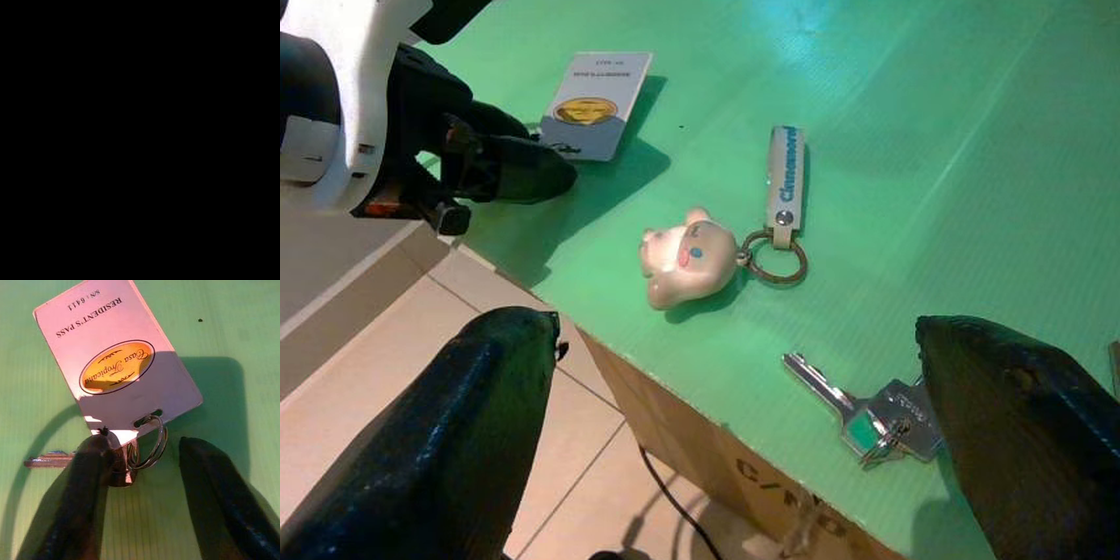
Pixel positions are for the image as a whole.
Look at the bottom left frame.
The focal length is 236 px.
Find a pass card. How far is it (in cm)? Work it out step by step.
Position in the image: (116, 361)
Endpoints: (67, 382), (162, 332)
Size in the image = sqrt((162 - 67)^2 + (382 - 332)^2) = 107 px
Physical size: about 5.1 cm
Depth = focal length * physical size / size in the image = 236 * 5.1 / 107 = 11.2 cm
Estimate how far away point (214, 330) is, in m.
0.115
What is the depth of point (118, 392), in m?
0.107
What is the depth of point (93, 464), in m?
0.076
